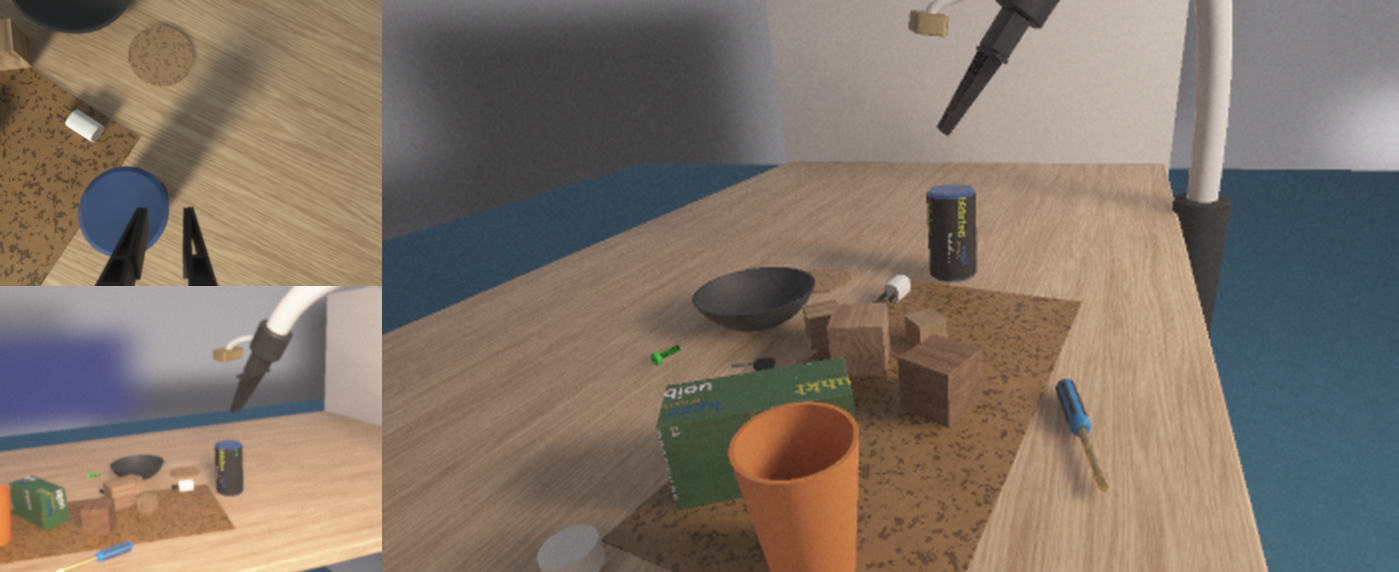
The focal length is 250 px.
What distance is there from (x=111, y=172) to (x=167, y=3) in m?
0.270

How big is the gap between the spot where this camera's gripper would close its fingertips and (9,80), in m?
0.307

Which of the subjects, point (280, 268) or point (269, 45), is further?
point (269, 45)

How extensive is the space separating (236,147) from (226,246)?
12.1 centimetres

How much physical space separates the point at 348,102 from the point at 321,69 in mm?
60

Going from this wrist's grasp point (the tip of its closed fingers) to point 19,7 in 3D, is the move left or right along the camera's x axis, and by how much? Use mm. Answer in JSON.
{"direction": "left", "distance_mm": 182}

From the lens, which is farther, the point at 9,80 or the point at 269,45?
the point at 269,45

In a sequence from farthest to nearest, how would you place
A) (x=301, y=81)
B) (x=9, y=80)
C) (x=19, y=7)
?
1. (x=301, y=81)
2. (x=9, y=80)
3. (x=19, y=7)

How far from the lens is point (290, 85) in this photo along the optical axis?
0.343 m

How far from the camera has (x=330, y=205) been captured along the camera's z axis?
0.322 meters

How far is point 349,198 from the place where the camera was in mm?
326

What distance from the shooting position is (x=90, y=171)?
0.980 feet

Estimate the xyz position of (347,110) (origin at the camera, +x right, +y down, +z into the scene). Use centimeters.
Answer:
(21.6, -4.5, 34.5)

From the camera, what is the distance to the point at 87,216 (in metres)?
0.178

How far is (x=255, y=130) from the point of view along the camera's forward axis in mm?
328

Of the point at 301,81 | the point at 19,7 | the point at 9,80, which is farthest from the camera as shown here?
the point at 301,81

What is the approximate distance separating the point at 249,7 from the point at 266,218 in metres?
0.293

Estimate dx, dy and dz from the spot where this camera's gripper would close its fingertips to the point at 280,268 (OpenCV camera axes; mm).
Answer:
(121, 118, 189)

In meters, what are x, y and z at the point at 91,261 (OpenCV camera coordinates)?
(-0.114, 0.135, 0.285)

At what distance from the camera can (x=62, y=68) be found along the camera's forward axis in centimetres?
31.7

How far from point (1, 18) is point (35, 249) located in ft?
0.952

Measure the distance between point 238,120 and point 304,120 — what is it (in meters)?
0.092

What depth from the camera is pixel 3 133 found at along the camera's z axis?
0.972 feet

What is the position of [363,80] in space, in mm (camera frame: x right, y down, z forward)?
(246, -90, 355)

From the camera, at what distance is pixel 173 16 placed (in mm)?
343

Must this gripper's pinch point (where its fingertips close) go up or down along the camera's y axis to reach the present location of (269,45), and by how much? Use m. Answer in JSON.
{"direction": "up", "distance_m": 0.171}

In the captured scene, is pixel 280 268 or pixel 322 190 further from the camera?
pixel 322 190
